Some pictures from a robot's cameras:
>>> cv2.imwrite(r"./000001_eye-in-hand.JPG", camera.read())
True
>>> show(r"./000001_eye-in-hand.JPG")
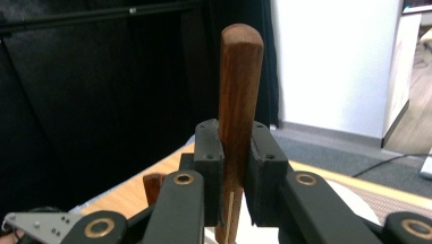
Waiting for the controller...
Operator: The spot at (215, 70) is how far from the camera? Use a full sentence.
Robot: The z-distance from the camera to the spot at (215, 70) is 5.6 feet.
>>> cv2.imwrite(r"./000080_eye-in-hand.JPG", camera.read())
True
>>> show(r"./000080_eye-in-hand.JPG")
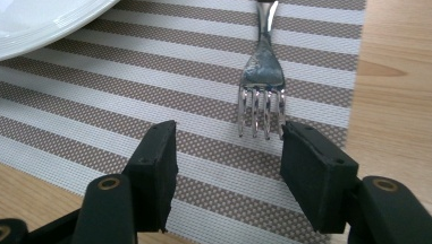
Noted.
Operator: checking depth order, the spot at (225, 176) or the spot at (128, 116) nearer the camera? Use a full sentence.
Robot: Between the spot at (225, 176) and the spot at (128, 116), the one more in the foreground is the spot at (225, 176).
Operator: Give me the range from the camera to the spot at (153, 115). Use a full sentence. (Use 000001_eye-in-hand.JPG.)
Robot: Along the camera's viewing axis, the spot at (153, 115) is 4.8 feet out.
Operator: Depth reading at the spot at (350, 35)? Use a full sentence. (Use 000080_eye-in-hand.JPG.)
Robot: In camera coordinates, the spot at (350, 35) has a depth of 0.5 feet.
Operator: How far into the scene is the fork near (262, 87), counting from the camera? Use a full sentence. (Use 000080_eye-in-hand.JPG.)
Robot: The depth at the fork near (262, 87) is 0.4 feet.
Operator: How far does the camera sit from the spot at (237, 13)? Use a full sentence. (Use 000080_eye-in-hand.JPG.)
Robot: The estimated depth of the spot at (237, 13) from the camera is 0.5 feet.
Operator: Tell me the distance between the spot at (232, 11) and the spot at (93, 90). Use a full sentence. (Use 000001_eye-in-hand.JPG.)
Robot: A straight line from the spot at (232, 11) to the spot at (93, 90) would be 3.1 feet long.
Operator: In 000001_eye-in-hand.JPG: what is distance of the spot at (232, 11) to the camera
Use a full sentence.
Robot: The camera sees the spot at (232, 11) at a depth of 5.1 feet.
